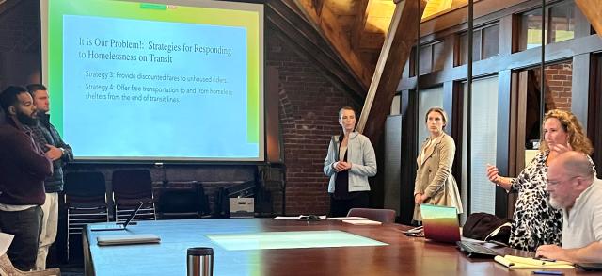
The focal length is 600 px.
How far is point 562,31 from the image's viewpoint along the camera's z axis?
180 inches

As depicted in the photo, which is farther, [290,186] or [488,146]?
[290,186]

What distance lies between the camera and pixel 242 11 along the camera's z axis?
249 inches

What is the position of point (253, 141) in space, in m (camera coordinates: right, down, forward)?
(-0.50, 0.04, 6.37)

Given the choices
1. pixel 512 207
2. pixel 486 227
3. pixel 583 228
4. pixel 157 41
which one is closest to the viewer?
pixel 583 228

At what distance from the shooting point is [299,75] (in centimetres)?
730

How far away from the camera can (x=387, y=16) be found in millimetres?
6789

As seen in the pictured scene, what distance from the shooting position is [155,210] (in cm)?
661

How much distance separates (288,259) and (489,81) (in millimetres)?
3844

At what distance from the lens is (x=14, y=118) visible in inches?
158

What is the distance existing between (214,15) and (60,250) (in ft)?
9.20

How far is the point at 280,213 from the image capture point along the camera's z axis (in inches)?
281

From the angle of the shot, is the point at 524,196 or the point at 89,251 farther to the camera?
the point at 524,196

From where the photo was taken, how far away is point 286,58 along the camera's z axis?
7262 mm

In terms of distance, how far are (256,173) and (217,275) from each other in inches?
200

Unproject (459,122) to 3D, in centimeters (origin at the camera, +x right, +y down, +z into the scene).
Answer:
(154, -15, 586)

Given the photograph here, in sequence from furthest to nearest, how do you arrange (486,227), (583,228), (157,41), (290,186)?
1. (290,186)
2. (157,41)
3. (486,227)
4. (583,228)

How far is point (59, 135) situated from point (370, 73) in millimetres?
3568

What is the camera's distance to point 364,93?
24.3 feet

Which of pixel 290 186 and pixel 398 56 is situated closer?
pixel 398 56

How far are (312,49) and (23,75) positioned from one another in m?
3.20

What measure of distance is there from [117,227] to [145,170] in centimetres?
327

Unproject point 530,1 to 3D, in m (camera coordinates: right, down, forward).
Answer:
(1.84, -1.10, 4.84)
